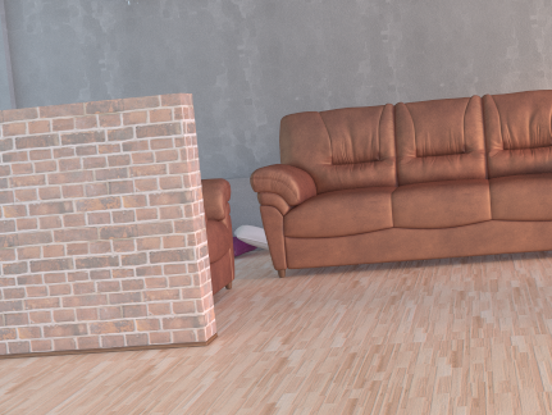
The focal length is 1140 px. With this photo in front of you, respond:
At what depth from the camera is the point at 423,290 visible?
5.69m

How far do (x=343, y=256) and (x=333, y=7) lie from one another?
236cm

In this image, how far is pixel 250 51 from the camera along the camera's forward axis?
8320mm

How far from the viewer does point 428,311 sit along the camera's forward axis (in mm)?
5058

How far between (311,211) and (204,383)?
2.62 metres

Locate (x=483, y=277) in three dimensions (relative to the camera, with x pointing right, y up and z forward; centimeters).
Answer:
(109, -37, 592)

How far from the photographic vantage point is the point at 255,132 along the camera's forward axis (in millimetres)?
8364

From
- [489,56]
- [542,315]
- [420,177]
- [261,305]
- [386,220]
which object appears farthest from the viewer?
[489,56]

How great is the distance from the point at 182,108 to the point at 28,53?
13.9ft

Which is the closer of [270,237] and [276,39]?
[270,237]

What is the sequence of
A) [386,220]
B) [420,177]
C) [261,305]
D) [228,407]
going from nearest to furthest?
[228,407] < [261,305] < [386,220] < [420,177]

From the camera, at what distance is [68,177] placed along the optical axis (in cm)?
480

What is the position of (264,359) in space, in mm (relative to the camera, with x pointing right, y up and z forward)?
(-44, -586, 4375)

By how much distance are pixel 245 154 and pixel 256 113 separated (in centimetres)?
31

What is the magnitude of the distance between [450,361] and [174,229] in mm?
1354

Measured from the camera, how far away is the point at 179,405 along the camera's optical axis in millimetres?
3760

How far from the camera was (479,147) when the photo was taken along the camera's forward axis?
7049 mm

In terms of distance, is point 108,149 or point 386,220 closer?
point 108,149

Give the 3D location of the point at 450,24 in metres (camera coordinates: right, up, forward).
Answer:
(1.24, 1.29, 8.05)

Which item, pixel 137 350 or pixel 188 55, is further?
pixel 188 55

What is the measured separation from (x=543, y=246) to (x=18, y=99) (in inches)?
168

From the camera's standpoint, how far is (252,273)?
699cm

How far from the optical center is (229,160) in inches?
331
